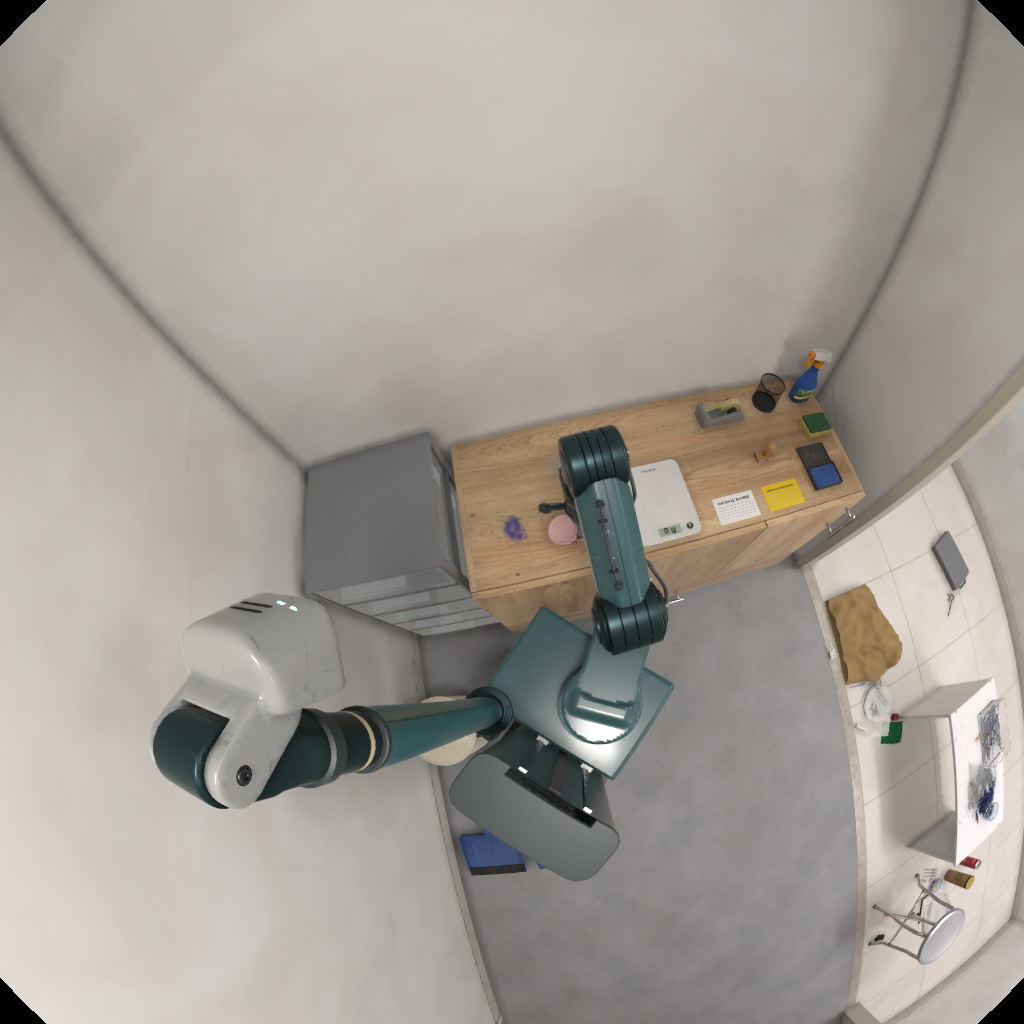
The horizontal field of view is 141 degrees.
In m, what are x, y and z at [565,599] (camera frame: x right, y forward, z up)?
(0.159, 1.213, -0.260)

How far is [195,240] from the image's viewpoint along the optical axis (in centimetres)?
46.4

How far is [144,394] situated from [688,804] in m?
2.148

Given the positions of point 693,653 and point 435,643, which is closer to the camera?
point 693,653

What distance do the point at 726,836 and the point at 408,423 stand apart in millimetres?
1989

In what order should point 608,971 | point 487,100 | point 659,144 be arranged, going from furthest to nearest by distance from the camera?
1. point 608,971
2. point 659,144
3. point 487,100

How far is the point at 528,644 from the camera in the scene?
0.705 m

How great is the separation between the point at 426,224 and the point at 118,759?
988mm

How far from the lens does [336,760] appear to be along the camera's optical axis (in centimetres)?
19.1

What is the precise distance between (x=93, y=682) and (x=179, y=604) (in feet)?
0.801

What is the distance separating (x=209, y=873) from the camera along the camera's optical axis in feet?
1.239

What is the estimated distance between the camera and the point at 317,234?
548mm

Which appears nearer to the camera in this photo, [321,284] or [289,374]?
[321,284]

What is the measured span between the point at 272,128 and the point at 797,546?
6.183 ft

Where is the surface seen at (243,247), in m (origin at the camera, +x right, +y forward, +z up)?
(-0.468, 0.518, 0.461)

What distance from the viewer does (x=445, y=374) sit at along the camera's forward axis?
3.084 feet

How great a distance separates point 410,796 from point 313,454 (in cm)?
120.9

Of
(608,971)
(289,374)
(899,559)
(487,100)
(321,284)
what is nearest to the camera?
(487,100)

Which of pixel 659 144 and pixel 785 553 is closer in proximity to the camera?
pixel 659 144

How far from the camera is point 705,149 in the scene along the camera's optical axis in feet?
1.578

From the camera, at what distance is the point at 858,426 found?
105.1 centimetres

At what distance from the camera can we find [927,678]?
4.048 ft

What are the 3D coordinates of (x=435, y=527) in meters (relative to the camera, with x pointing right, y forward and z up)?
(-0.185, 0.999, -0.038)
